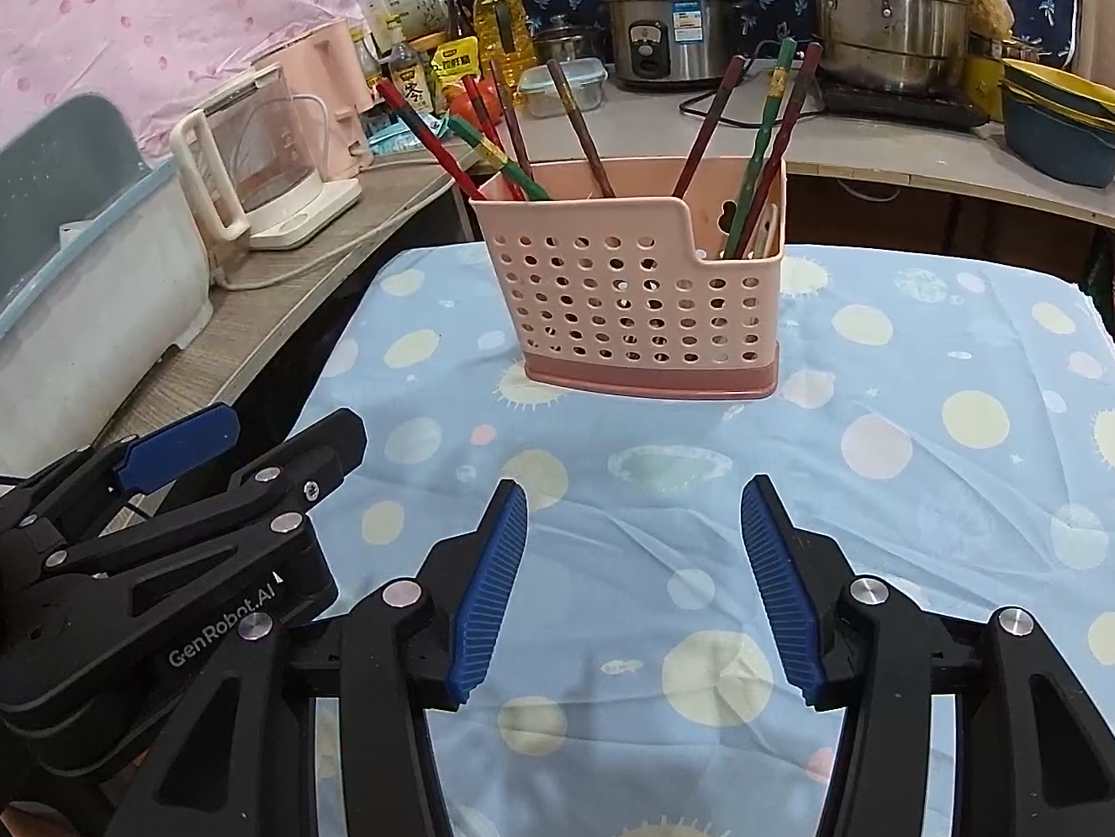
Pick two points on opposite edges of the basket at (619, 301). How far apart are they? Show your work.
Actual span: about 15.9 cm
Opposite edges: (628, 158), (628, 394)
Apparent span = 394 - 158 = 236 px
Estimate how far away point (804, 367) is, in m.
0.357
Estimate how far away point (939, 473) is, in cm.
27.3
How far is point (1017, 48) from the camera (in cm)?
60.4
